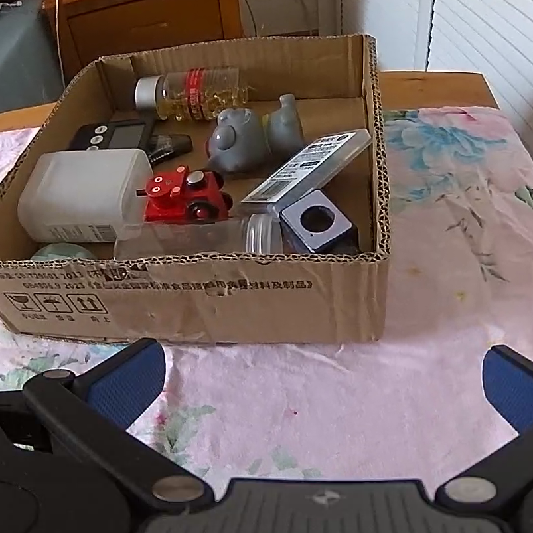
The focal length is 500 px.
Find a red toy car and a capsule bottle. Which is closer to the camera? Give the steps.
Red toy car: pixel (187, 195), depth ≈ 27.6 cm
Capsule bottle: pixel (190, 93), depth ≈ 38.3 cm
Comparison: 27.6 < 38.3
Closer to the camera: red toy car
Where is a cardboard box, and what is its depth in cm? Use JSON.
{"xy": [184, 301], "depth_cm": 24.5}
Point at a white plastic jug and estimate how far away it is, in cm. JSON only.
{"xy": [84, 195], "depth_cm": 29.3}
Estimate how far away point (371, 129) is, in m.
0.308
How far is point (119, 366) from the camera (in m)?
0.105
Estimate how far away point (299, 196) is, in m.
0.291
